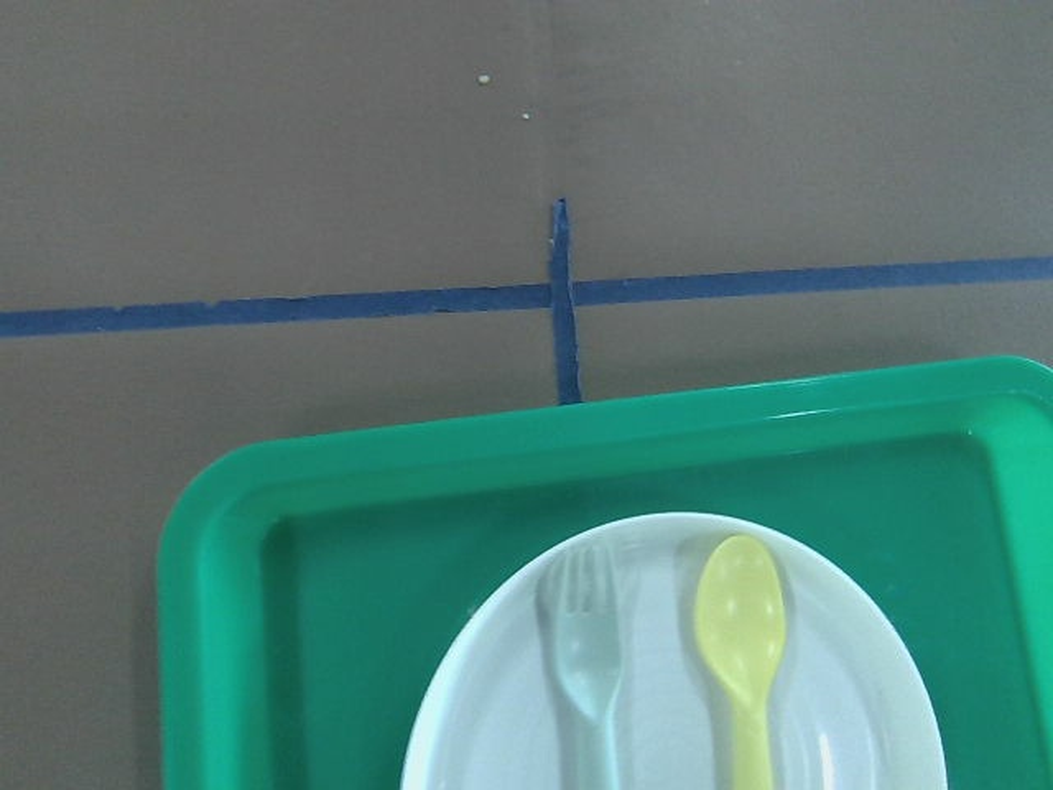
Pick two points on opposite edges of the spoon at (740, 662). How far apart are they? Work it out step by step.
Real span: about 2.6 cm
Opposite edges: (706, 662), (779, 662)
Span in pixels = 779 - 706 = 73 px
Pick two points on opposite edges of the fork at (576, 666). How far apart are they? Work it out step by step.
Real span: about 2.5 cm
Opposite edges: (552, 668), (621, 664)
Span in pixels = sqrt((621 - 552)^2 + (668 - 664)^2) = 69 px
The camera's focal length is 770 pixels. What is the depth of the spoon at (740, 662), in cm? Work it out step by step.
Distance = focal length * real span / span in pixels = 770 * 2.6 / 73 = 27.4 cm
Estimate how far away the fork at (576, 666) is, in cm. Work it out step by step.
Distance = focal length * real span / span in pixels = 770 * 2.5 / 69 = 27.9 cm
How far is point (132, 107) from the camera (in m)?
0.294
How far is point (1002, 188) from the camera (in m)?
0.328
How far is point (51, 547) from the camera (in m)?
0.267
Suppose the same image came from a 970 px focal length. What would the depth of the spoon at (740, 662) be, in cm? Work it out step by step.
Distance = focal length * real span / span in pixels = 970 * 2.6 / 73 = 34.5 cm
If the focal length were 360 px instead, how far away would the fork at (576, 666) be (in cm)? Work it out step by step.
Distance = focal length * real span / span in pixels = 360 * 2.5 / 69 = 13.0 cm
